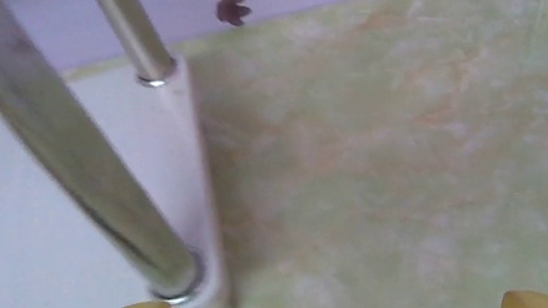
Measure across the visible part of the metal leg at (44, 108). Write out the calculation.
Actual size ≈ 2.0 cm
Endpoints: (15, 131), (68, 90)
Size in pixels = sqrt((68 - 15)^2 + (131 - 90)^2) = 67 px
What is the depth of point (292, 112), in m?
0.39
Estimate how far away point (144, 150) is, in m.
0.30
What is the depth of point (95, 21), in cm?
44.2
